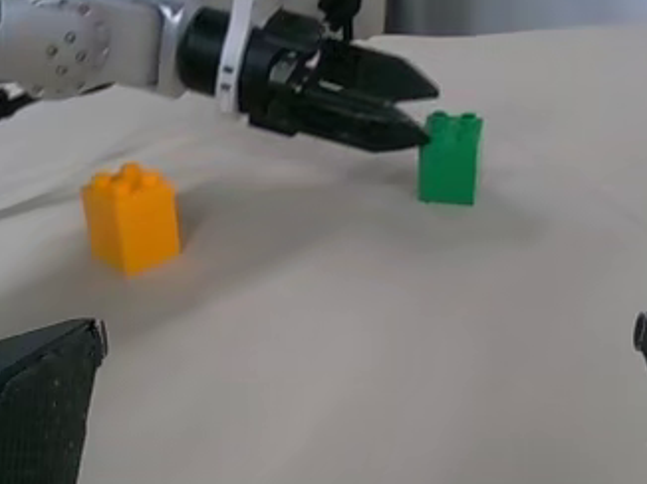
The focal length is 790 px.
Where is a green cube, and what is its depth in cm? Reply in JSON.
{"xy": [449, 159], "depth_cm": 41.7}
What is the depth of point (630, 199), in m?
0.436
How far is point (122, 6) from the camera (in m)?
0.391
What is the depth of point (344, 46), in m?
0.438
